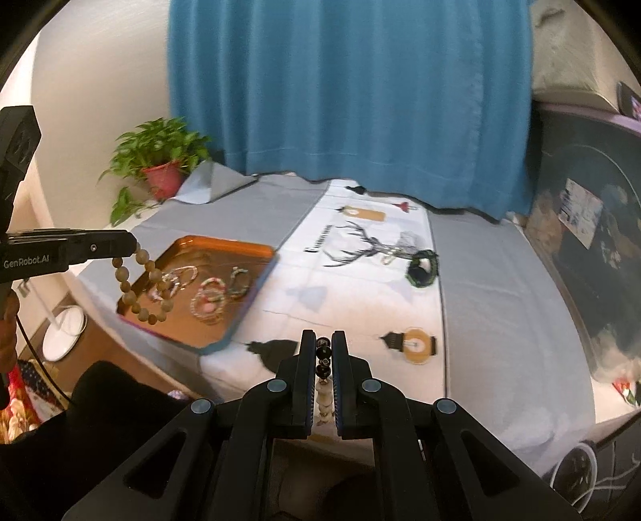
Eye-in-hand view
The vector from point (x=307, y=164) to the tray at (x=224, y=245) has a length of 419 mm.
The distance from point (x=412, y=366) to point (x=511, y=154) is 635 mm.
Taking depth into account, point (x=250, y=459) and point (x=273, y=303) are 336 mm apart.
